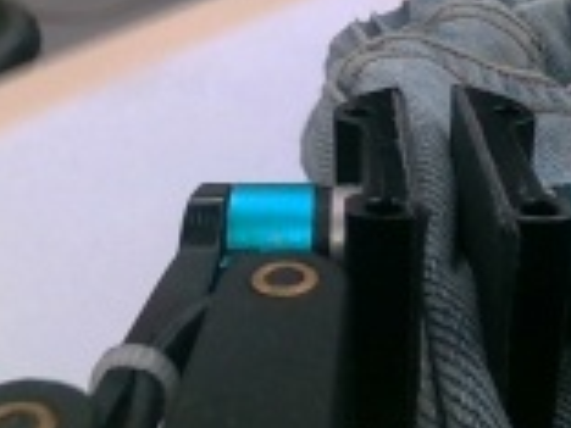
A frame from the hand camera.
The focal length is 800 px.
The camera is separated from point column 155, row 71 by 19.0 inches.
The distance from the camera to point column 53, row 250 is 13.8 inches.
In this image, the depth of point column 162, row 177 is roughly 15.5 inches.
